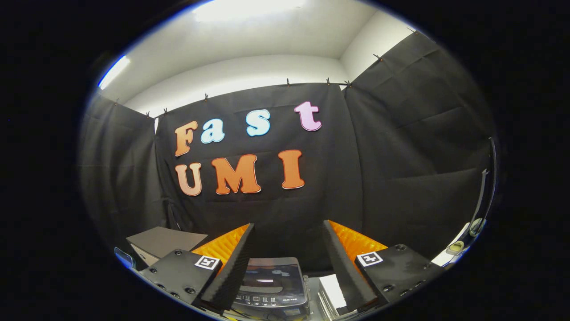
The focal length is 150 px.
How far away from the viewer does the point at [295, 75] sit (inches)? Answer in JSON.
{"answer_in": 70.8}
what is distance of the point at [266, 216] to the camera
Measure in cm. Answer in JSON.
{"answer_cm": 101.5}
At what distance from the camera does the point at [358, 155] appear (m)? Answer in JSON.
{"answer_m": 1.072}
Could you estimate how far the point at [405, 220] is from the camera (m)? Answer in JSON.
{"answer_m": 0.660}
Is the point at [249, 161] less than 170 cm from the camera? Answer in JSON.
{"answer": true}
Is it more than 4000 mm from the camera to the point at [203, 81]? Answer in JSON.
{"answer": false}
